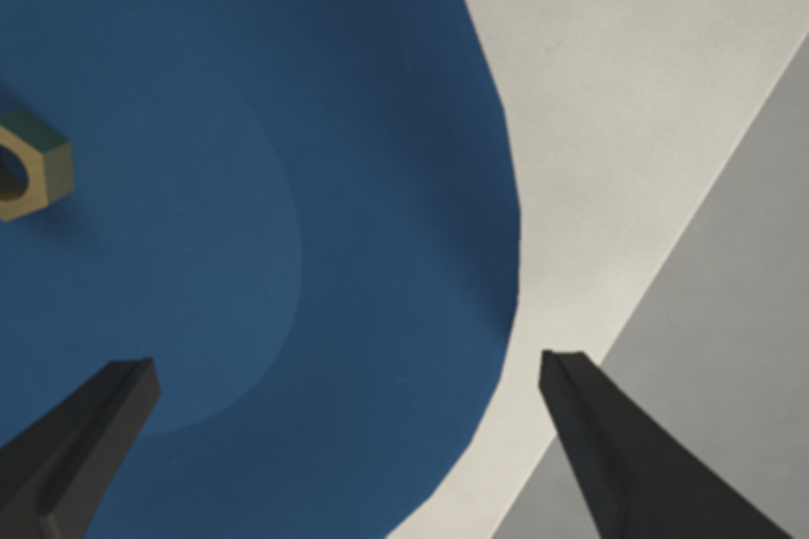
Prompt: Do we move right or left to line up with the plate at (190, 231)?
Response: left

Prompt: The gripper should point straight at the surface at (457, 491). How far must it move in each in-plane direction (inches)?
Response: right by 1.2 in / down by 2.5 in

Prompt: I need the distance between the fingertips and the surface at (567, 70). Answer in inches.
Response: 3.0 in

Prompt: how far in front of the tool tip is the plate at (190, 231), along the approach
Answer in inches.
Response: 0.9 in

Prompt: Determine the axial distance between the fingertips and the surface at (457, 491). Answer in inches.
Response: 1.0 in

